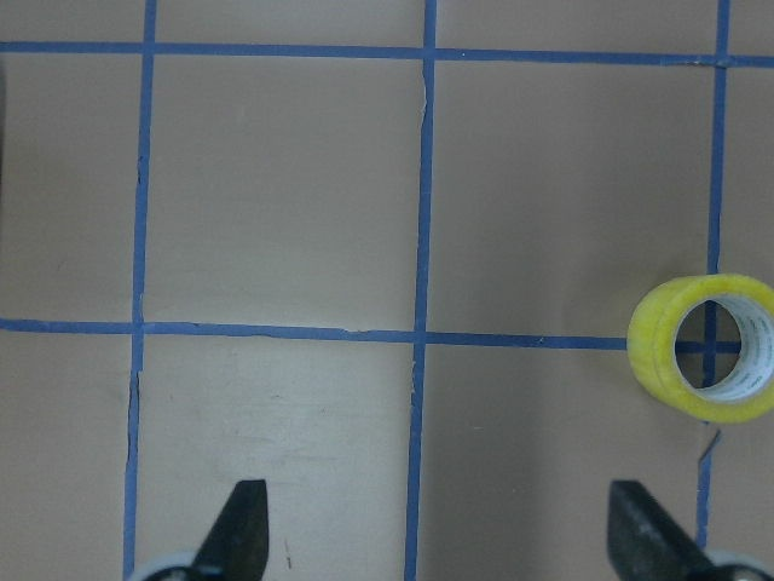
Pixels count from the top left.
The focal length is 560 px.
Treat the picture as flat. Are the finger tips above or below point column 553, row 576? above
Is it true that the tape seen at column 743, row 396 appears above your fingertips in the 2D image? yes
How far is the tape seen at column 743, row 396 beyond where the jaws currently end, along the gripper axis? around 26.0 cm
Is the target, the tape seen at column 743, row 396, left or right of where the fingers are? right
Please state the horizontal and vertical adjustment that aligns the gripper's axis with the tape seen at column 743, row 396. right by 25.2 cm; down by 5.0 cm
